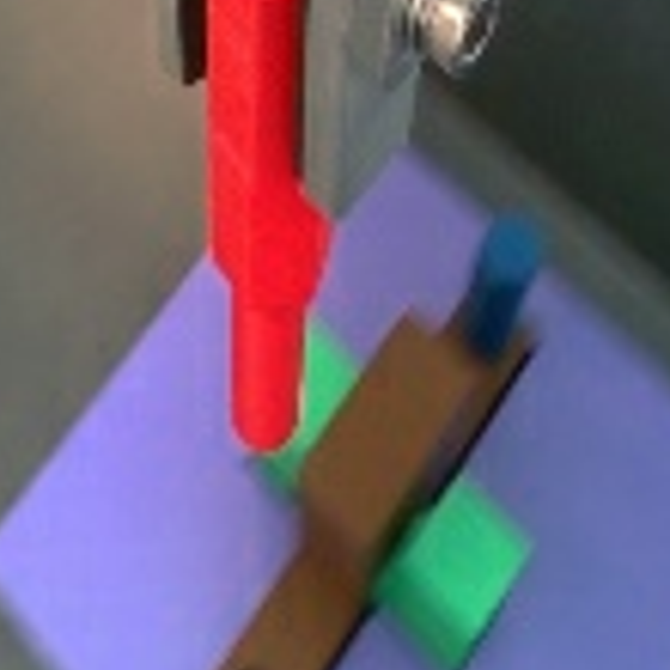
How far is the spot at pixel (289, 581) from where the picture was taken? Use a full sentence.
From the viewpoint of this photo, the spot at pixel (289, 581) is 14.5 inches away.
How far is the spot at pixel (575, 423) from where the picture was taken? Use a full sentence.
From the viewpoint of this photo, the spot at pixel (575, 423) is 15.9 inches away.
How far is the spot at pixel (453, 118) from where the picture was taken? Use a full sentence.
From the viewpoint of this photo, the spot at pixel (453, 118) is 20.3 inches away.
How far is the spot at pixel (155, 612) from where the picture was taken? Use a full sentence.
From the viewpoint of this photo, the spot at pixel (155, 612) is 14.7 inches away.
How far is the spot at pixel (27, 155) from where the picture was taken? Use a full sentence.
From the viewpoint of this photo, the spot at pixel (27, 155) is 19.7 inches away.
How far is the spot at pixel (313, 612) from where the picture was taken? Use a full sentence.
From the viewpoint of this photo, the spot at pixel (313, 612) is 14.4 inches away.
